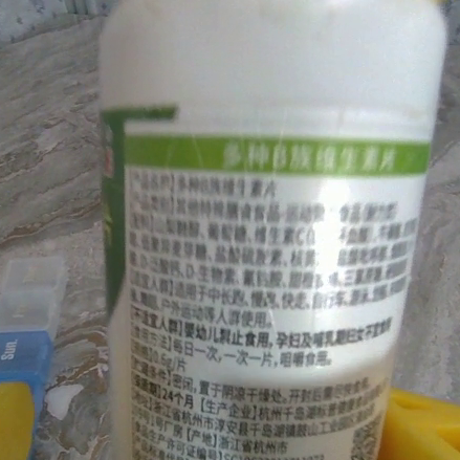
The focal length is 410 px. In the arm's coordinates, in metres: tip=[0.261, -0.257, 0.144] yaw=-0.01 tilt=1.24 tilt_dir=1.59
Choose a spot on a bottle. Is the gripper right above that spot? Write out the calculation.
Bottle: at (268, 125)
Where the gripper would land: (188, 406)
Gap right in the picture ≈ 0.015 m
Gap up in the picture ≈ -0.001 m
Picture right, in the arm's axes = (cos(yaw), sin(yaw)) = (cos(-0.01), sin(-0.01)) = (1.000, -0.010)
Picture up, in the arm's axes = (-sin(yaw), cos(yaw)) = (0.010, 1.000)
Move = gap right × picture right + gap up × picture up = 0.015 × (1.000, -0.010) + (-0.001) × (0.010, 1.000) = (0.015, -0.001) m
New position = tip + move = (0.261, -0.257) + (0.015, -0.001) = (0.276, -0.258) m
Distance to move = √(0.015² + (-0.001)²) = 0.015 m
Lined up (within 0.02 m)? 0.015 < 0.02, so yes
